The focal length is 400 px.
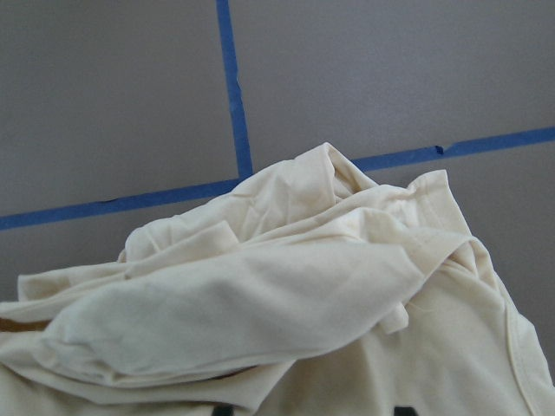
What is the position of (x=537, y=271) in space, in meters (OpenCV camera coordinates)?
(0.149, 0.038, 0.231)

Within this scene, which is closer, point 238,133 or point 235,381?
point 235,381

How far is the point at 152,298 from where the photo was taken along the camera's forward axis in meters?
0.180

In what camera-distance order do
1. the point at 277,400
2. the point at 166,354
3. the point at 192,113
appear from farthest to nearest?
the point at 192,113 → the point at 277,400 → the point at 166,354

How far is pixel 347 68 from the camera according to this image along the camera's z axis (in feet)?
0.961

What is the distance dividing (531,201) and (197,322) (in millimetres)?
210

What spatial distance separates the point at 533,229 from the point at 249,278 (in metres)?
0.178

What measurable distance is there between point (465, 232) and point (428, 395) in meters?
0.093

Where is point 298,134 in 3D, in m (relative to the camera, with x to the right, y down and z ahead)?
(0.014, -0.050, 0.278)

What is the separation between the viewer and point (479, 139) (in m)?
0.264

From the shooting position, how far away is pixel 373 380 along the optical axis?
201 mm

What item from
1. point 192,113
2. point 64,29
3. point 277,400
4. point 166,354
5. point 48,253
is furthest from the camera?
point 64,29

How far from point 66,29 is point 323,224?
27.4cm

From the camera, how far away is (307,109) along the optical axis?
0.284 m

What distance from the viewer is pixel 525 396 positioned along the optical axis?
19.1 cm

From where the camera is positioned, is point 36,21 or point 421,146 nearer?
point 421,146

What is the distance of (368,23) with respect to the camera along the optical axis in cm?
30.5

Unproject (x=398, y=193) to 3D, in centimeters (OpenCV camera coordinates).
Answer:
(7.2, -0.8, 24.0)

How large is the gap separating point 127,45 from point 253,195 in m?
0.176

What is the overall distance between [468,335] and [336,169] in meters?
0.120

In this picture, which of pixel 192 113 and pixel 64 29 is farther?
pixel 64 29

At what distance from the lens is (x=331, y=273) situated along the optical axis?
0.183 meters

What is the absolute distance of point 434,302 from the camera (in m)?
0.210
